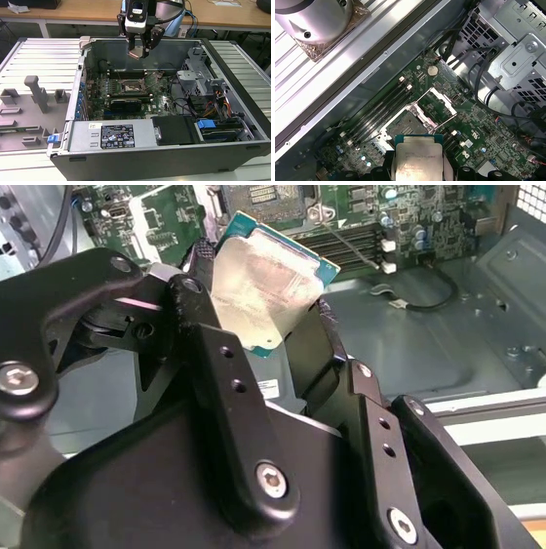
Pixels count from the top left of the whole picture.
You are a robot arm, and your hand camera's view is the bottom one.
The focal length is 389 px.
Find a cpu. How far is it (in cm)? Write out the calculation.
Location: (268, 286)
Edges: (214, 262), (303, 313)
Span in pixels = sqrt((303 - 214)**2 + (313 - 262)**2) = 103 px
Physical span ~ 3.8 cm
Distance from the camera = focal length * physical span / span in pixels = 389 * 3.8 / 103 = 14.4 cm
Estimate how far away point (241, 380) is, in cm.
8.0
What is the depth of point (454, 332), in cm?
26.0
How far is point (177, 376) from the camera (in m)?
0.09
